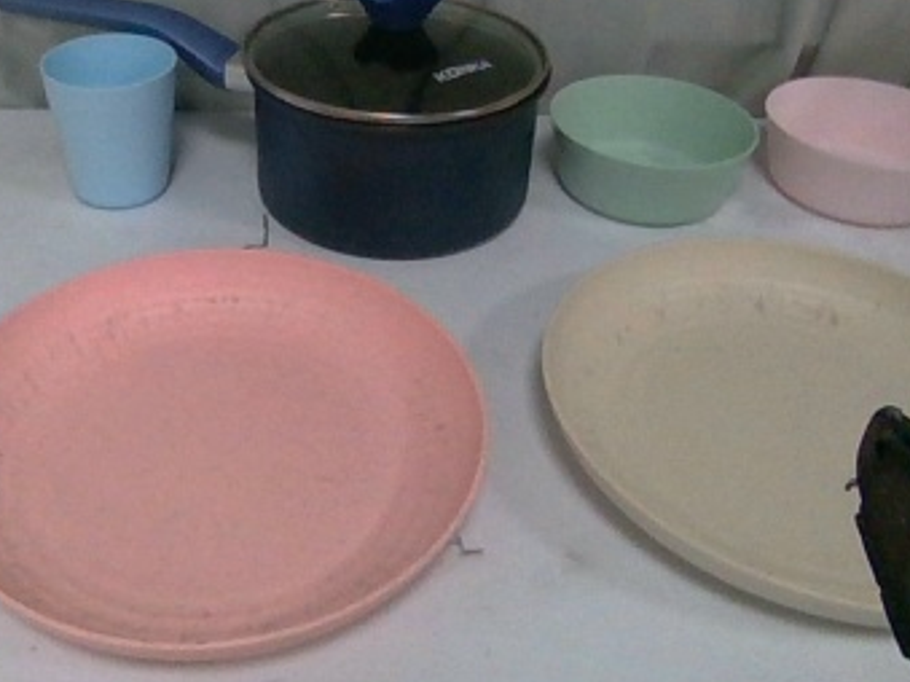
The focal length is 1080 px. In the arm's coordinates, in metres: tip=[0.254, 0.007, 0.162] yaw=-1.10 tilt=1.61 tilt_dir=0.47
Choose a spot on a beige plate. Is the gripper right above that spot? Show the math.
Beige plate: pixel (718, 374)
Going straight down, the gripper lands: below the picture
Offset right in the picture ≈ 0.186 m
Offset up in the picture ≈ 0.314 m
Picture right, in the arm's axes = (cos(yaw), sin(yaw)) = (cos(-1.10), sin(-1.10)) = (0.454, -0.891)
Picture up, in the arm's axes = (-sin(yaw), cos(yaw)) = (0.891, 0.454)
Move = offset right × picture right + offset up × picture up = 0.186 × (0.454, -0.891) + 0.314 × (0.891, 0.454) = (0.364, -0.023) m
Goal = tip + move = (0.254, 0.007) + (0.364, -0.023) = (0.618, -0.016) m
Distance to move = √(0.364² + (-0.023)²) = 0.365 m
Lined up (within 0.02 m)? 0.365 ≥ 0.02, so no
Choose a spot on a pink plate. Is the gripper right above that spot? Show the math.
Pink plate: pixel (240, 436)
Going straight down, the gripper lands: below the picture
Offset right in the picture ≈ -0.030 m
Offset up in the picture ≈ 0.278 m
Picture right, in the arm's axes = (cos(yaw), sin(yaw)) = (cos(-1.10), sin(-1.10)) = (0.454, -0.891)
Picture up, in the arm's axes = (-sin(yaw), cos(yaw)) = (0.891, 0.454)
Move = offset right × picture right + offset up × picture up = -0.030 × (0.454, -0.891) + 0.278 × (0.891, 0.454) = (0.234, 0.153) m
Goal = tip + move = (0.254, 0.007) + (0.234, 0.153) = (0.488, 0.160) m
Distance to move = √(0.234² + 0.153²) = 0.280 m
Lined up (within 0.02 m)? 0.280 ≥ 0.02, so no
